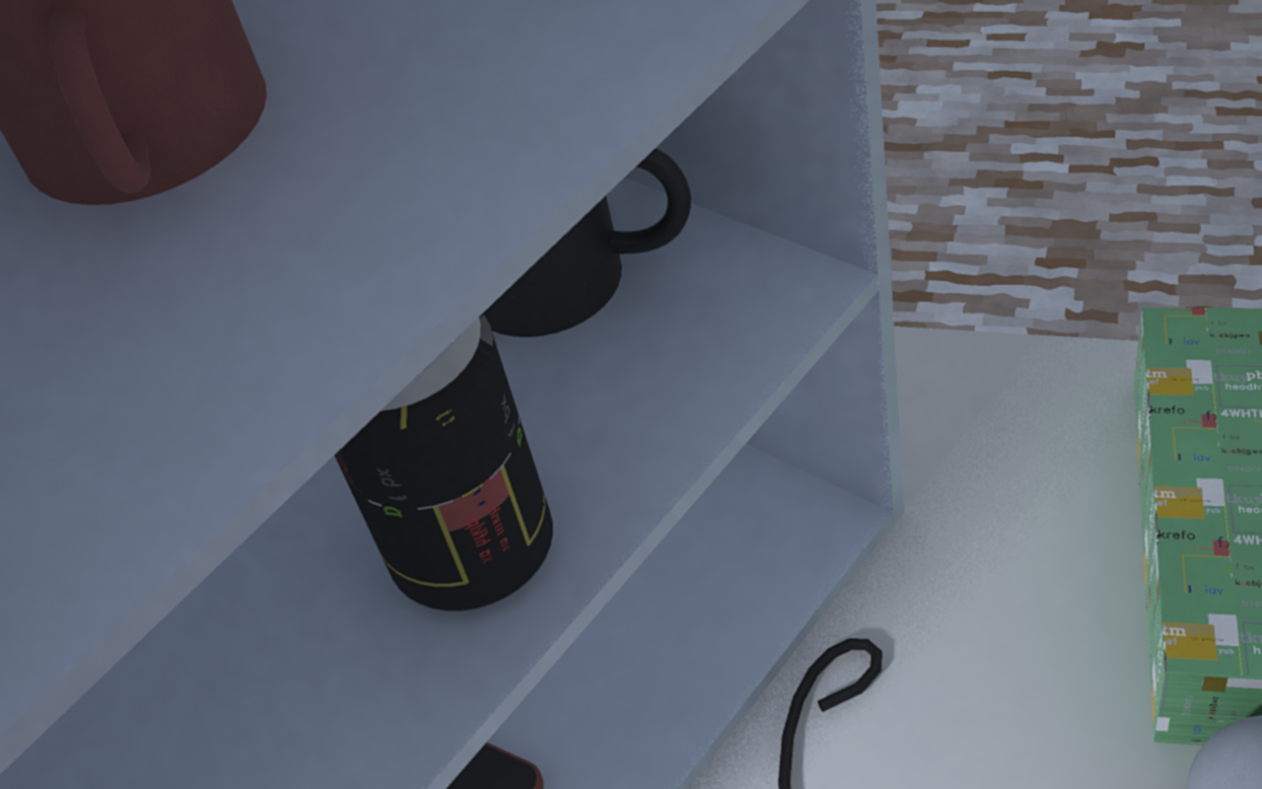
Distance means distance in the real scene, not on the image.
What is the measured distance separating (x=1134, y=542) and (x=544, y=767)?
301 millimetres

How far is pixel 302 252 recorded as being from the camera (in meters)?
0.47

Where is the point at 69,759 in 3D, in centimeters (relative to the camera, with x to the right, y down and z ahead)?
(-20.0, 13.0, 55.8)

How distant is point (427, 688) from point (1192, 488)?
359mm

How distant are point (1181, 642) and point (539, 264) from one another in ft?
1.01

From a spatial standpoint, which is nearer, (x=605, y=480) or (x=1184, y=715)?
(x=605, y=480)

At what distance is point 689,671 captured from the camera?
733mm

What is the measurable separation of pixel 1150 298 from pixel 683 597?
152.1cm

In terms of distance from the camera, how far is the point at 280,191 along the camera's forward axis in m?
0.49

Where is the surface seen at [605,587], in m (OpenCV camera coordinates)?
(-0.009, 0.071, 0.572)

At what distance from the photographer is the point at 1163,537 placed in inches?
26.90

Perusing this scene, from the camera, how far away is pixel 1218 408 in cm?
72.6

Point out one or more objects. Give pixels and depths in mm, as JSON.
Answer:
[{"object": "mug", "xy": [149, 84], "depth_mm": 476}]

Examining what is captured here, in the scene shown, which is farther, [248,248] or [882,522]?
[882,522]

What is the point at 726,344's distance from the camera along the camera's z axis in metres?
0.64

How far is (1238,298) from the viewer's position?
2.08 metres

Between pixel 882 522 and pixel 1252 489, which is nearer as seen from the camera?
pixel 1252 489

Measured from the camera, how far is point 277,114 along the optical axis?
1.705ft
